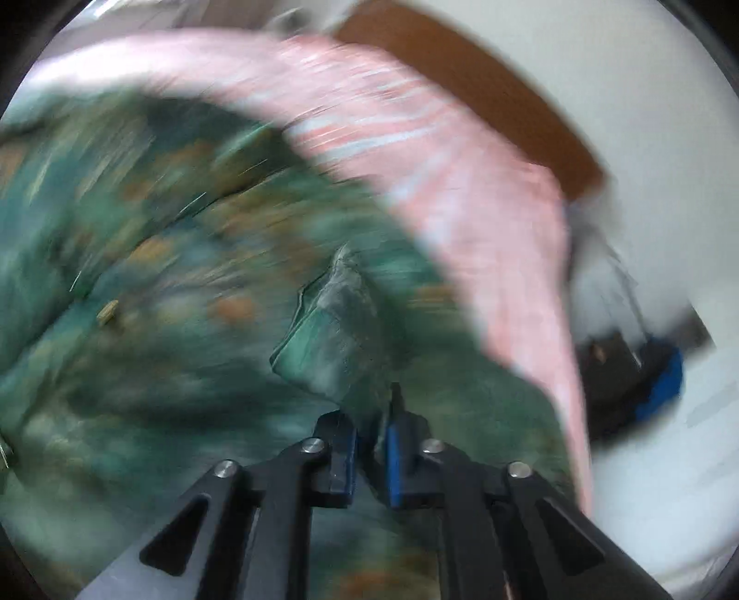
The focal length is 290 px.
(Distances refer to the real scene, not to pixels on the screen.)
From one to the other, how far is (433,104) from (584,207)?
3.603ft

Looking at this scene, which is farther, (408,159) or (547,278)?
(547,278)

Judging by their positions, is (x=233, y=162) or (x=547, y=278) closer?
(x=233, y=162)

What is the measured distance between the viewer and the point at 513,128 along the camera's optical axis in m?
1.137

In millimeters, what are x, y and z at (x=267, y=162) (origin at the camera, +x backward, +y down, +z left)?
(-206, -138, 93)

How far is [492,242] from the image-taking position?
51.1 centimetres

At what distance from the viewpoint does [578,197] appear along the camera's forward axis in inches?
48.85

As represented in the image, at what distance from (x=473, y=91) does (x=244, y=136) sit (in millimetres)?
1533

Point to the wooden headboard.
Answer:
(462, 83)

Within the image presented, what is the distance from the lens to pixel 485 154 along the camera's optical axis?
1.060m

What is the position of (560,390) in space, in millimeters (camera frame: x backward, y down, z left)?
(-348, 108, -282)

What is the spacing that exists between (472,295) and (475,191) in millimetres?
493

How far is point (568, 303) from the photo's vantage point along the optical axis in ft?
4.389

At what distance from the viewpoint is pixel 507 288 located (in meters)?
0.430

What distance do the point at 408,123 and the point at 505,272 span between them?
61.7 centimetres

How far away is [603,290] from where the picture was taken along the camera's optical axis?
119.9 cm

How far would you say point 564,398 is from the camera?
343mm

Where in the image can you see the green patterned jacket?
[139, 277]

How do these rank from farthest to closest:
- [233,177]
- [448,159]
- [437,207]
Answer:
[448,159] → [437,207] → [233,177]
